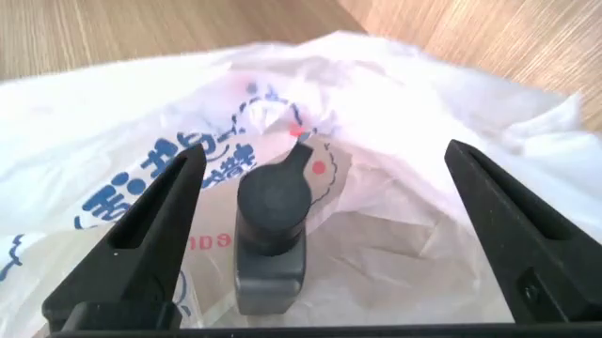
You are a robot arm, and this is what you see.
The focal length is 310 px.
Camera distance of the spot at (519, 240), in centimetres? 8.3
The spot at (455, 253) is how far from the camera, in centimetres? 23.6
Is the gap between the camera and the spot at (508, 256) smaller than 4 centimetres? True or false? false
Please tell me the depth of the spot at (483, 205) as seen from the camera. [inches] 4.0
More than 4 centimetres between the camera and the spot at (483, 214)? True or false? true
